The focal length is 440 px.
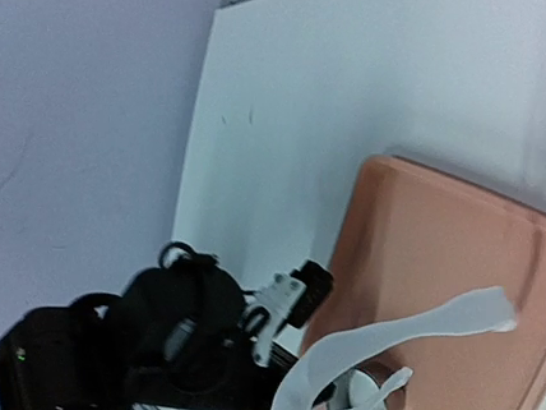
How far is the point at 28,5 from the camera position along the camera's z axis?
1.721ft

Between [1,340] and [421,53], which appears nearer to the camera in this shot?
[1,340]

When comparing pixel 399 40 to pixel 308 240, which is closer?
pixel 399 40

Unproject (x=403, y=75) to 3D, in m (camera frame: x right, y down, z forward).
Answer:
(0.132, -0.133, 0.423)

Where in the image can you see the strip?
(405, 328)

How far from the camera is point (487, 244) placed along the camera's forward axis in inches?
12.96

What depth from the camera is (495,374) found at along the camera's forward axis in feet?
1.009

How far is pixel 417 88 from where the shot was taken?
0.410 m

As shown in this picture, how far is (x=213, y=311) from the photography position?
258mm

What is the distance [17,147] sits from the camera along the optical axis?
0.551 metres

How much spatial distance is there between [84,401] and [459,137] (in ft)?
1.191

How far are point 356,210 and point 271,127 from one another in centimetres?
20.0

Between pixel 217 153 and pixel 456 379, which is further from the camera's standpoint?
pixel 217 153

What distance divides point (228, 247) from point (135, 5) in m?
0.411

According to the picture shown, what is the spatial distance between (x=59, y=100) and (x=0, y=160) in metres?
0.122

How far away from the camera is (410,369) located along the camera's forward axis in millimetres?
366

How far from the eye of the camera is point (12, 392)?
228 millimetres

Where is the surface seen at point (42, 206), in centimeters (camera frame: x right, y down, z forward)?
(-33.9, -0.1, 58.8)
